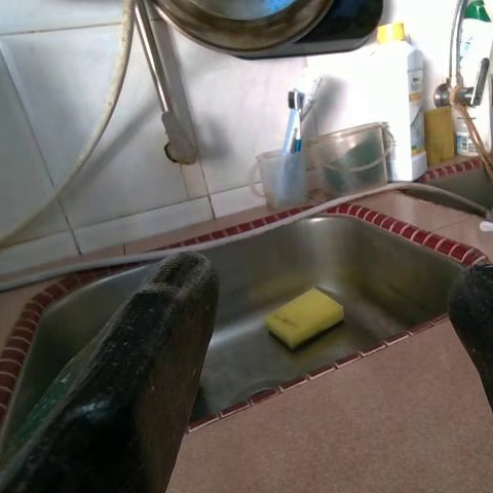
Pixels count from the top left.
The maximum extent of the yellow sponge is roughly 0.096 metres.
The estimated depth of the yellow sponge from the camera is 0.578 metres.
